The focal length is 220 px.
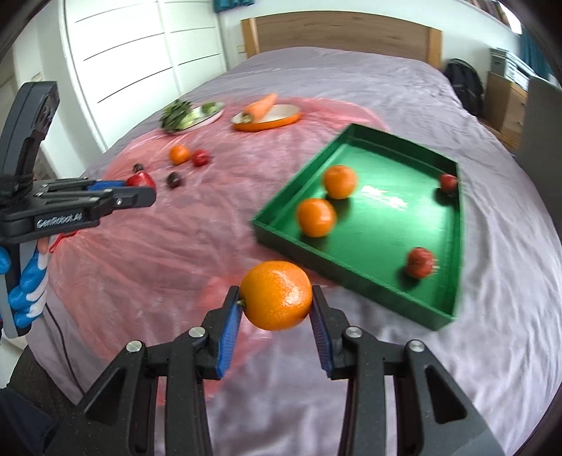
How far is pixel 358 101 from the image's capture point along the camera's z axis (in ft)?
1.74

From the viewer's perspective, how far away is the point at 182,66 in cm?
110.8

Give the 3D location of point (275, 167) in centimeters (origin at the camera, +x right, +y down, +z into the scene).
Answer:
(0.2, -10.3, 31.7)

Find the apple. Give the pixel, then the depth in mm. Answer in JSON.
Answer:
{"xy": [140, 180], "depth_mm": 162}

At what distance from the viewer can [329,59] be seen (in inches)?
36.39

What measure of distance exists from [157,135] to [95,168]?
0.26m

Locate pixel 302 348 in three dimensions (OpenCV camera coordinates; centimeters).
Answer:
(2.3, 9.3, 15.9)

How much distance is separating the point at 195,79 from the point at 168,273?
5.627 feet

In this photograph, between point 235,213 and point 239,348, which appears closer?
point 239,348

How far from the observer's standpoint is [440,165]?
0.937 feet

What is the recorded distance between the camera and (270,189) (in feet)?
0.94

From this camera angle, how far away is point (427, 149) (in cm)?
28.9

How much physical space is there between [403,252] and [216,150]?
0.36m

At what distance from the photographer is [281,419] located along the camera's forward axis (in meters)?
0.12

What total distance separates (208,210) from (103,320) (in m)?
0.20

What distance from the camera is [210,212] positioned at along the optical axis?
0.27 meters

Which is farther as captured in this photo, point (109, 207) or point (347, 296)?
point (347, 296)

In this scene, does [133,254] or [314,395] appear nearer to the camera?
[314,395]
